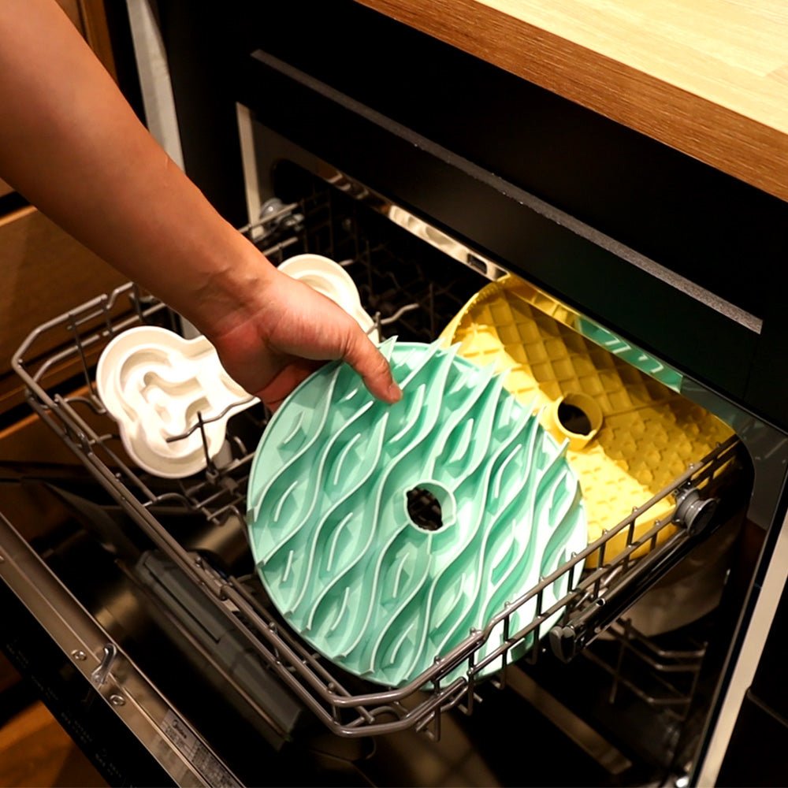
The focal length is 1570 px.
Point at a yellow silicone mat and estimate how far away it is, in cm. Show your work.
Pixel: (606, 401)
Opposite edges: (476, 295), (674, 503)
Size in pixels = sqrt((674 - 476)**2 + (503 - 295)**2) = 287 px
Real size ~ 21.0 cm
Distance = focal length * real size / size in pixels = 1570 * 21.0 / 287 = 114.9 cm
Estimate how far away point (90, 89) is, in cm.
93.0
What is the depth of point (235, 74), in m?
1.226
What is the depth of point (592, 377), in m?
1.164
